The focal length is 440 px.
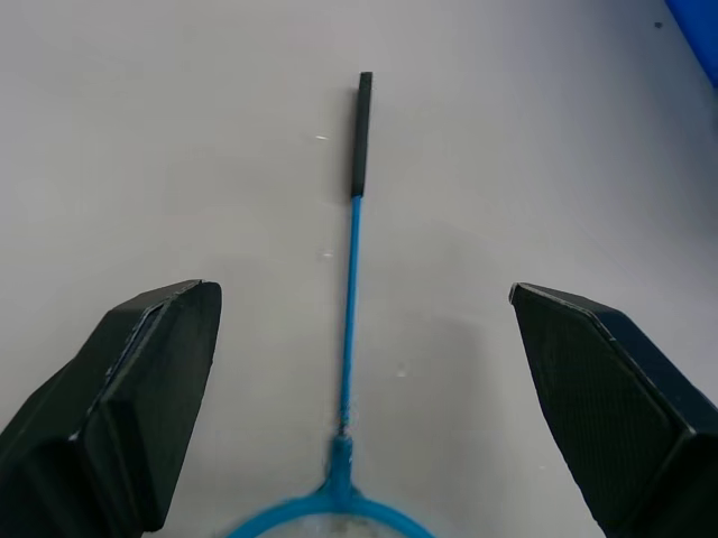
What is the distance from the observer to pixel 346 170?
0.13m

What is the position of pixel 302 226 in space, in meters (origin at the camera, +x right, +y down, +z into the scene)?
(-0.014, -0.011, 0.125)

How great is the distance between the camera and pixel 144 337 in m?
0.07

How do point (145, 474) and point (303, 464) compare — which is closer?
point (145, 474)

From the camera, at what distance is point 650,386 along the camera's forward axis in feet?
0.20

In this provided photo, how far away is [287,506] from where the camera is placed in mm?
99

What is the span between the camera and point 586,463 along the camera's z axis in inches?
2.83

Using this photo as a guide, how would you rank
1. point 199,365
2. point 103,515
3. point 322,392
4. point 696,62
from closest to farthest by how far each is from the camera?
1. point 103,515
2. point 199,365
3. point 322,392
4. point 696,62

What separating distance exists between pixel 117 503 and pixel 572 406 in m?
0.07

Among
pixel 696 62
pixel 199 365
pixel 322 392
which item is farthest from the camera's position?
pixel 696 62

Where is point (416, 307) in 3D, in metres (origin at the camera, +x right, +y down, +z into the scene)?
(0.017, 0.011, 0.119)

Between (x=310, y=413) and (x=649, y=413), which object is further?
(x=310, y=413)

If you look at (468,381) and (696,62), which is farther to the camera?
(696,62)

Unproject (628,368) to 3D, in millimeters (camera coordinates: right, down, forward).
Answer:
(40, 15, 63)

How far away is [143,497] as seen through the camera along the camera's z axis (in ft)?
0.21

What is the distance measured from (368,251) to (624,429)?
75mm

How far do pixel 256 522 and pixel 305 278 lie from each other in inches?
2.31

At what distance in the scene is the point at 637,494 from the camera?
0.06 metres

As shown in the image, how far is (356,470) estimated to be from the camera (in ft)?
0.34

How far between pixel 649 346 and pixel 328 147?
0.10 meters

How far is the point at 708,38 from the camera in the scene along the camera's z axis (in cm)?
15.0

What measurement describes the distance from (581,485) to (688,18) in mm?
170
